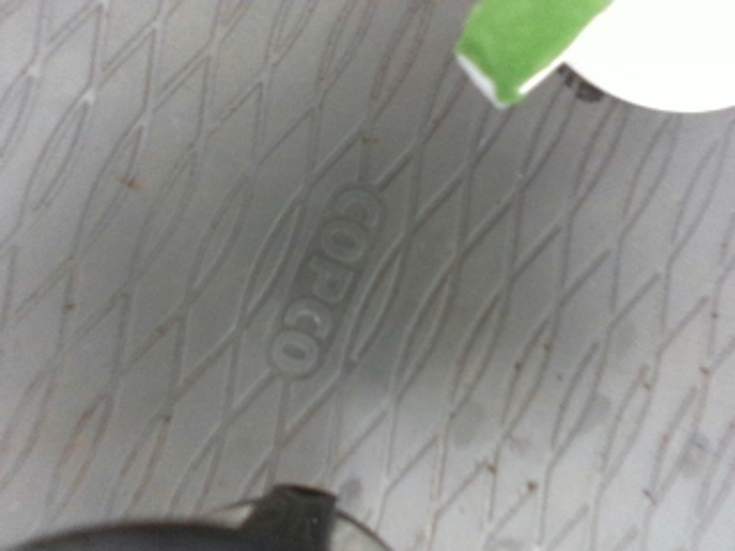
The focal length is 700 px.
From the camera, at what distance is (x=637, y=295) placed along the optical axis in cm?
12.6

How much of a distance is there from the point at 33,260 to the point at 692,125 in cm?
11.5

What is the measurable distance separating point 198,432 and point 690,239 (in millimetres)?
92

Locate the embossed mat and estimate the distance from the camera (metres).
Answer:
(276, 253), 0.119 metres

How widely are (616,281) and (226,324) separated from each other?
6.9 cm

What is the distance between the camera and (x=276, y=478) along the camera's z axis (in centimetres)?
11.8

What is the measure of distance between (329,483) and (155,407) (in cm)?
3.2

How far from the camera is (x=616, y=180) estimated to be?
0.410ft

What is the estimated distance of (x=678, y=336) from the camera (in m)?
0.127

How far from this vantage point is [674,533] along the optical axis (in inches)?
4.95

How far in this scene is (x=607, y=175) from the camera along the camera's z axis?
0.125 metres

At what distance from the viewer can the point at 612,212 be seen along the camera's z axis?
12.5 cm

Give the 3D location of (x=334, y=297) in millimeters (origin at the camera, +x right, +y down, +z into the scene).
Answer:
(-8, 4, 119)

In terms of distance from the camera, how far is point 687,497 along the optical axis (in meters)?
0.126

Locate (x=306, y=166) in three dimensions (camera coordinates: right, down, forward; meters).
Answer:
(-0.012, -0.019, 0.120)
